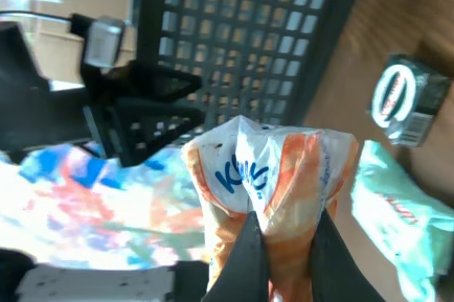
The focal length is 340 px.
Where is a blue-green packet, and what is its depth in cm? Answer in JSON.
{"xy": [408, 222], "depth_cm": 23.1}
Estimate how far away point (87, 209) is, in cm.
114.1
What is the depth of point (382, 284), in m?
0.298
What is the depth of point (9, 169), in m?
1.075
